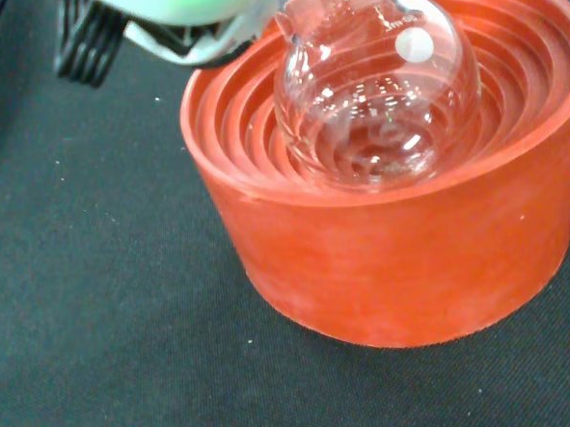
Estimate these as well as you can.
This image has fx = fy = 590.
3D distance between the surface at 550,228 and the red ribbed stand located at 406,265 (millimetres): 36
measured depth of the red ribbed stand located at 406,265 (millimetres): 119
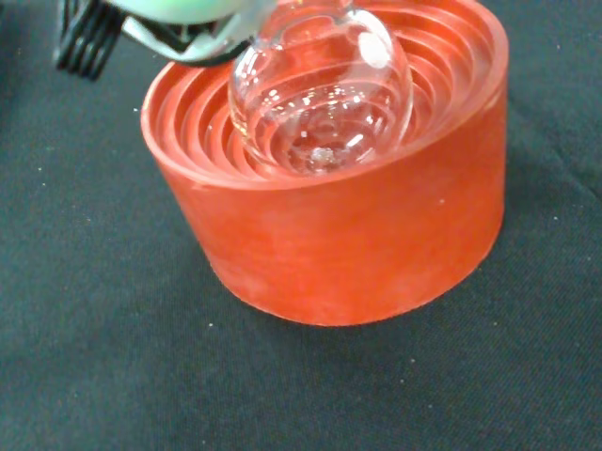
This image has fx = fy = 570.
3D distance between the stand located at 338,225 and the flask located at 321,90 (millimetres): 42
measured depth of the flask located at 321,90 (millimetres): 148
